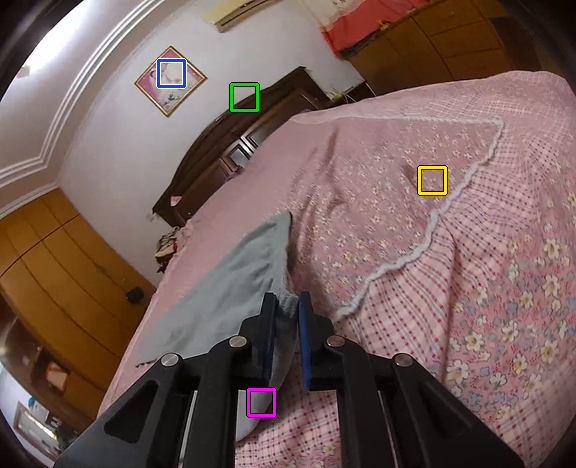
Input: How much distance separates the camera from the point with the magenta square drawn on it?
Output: 12.2 cm or so.
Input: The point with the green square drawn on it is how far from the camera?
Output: 185.6 cm from the camera.
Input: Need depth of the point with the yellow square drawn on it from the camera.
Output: Depth: 19.2 cm.
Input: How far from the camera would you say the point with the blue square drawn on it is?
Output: Around 156.9 cm.
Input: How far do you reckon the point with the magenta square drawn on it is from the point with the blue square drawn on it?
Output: Looks like 265.8 cm.
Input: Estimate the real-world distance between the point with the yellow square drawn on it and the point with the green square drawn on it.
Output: My estimate is 224.7 cm.
